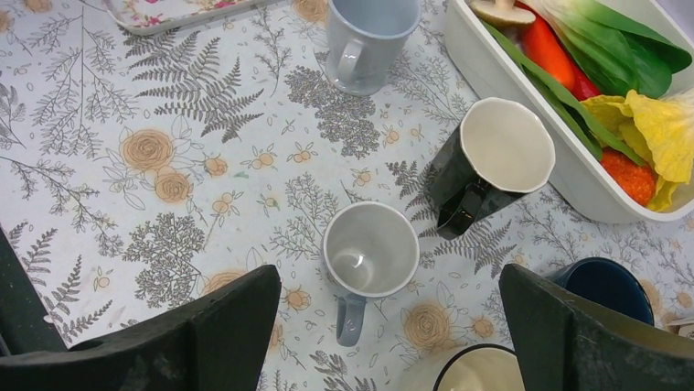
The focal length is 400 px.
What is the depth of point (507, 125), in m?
0.321
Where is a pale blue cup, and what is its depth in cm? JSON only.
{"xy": [362, 61], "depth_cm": 36.0}
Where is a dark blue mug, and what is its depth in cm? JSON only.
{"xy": [596, 278], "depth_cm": 34.6}
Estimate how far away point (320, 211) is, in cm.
36.6
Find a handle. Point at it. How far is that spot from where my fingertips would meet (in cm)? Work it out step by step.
Where the fingertips would meet: pixel (389, 273), depth ≈ 14.9 cm
Handle: pixel (351, 304), depth ≈ 27.7 cm
Forward = object depth - fingertip depth = 27.7 - 14.9 = 12.8 cm
Right of the fingertips ≈ -2.7 cm
Down from the fingertips ≈ 3.8 cm
Total distance = √(forward² + right² + down²) = √(12.8² + (-2.7)² + 3.8²) = 13.6 cm
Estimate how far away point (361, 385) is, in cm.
32.6
